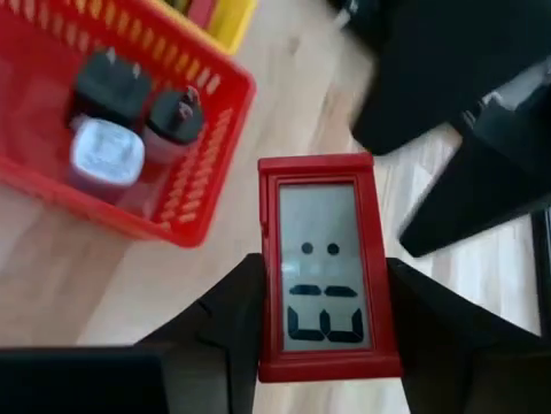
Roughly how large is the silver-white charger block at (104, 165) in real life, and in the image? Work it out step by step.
Physical span ≈ 3.3 cm
Endpoints: (98, 189), (115, 123)
Apparent span = √((115 - 98)² + (189 - 123)²) = 68 px
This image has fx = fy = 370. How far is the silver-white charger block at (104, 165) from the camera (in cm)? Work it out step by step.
Depth = focal length × physical span / apparent span = 370 × 3.3 / 68 = 18.0 cm
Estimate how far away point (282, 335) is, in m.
0.089
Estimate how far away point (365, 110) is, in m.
0.077
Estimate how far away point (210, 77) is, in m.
0.220
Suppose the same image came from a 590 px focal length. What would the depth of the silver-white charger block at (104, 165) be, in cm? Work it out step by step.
Depth = focal length × physical span / apparent span = 590 × 3.3 / 68 = 28.6 cm
